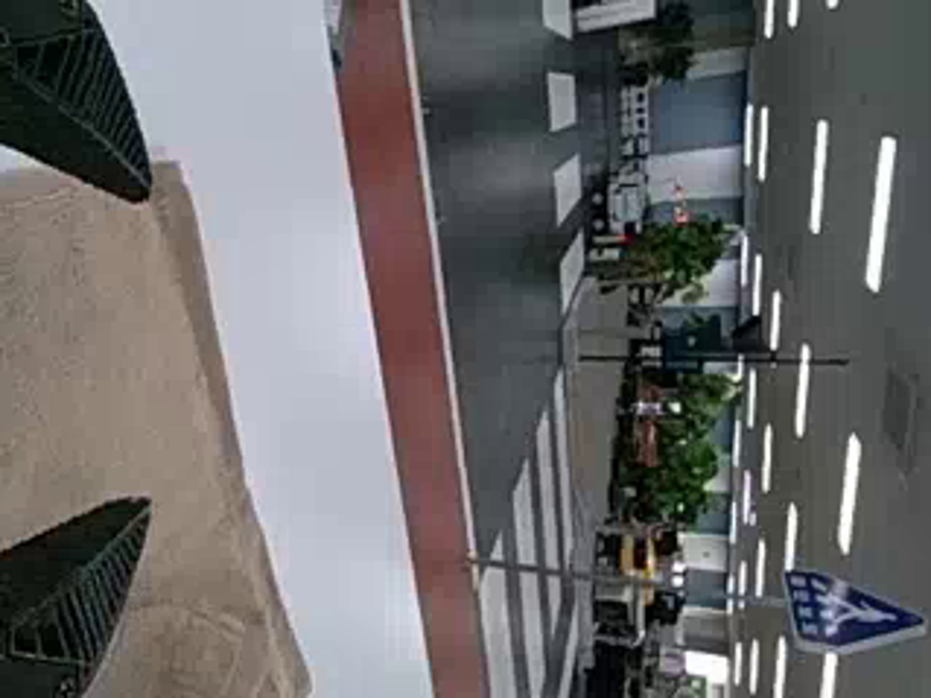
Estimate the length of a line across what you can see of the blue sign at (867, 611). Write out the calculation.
Real size ≈ 56.1 cm
Edges: (789, 611), (912, 611)
Apparent size = 912 − 789 = 123 px
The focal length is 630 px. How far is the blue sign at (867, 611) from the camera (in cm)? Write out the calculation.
Distance = focal length × real size ÷ apparent size = 630 × 56.1 ÷ 123 = 287.3 cm
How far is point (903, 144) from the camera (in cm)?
469.7
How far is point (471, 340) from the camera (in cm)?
369.8
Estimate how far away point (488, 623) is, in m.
3.925
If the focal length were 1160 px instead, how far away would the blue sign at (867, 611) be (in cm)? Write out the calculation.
Distance = focal length × real size ÷ apparent size = 1160 × 56.1 ÷ 123 = 529.1 cm
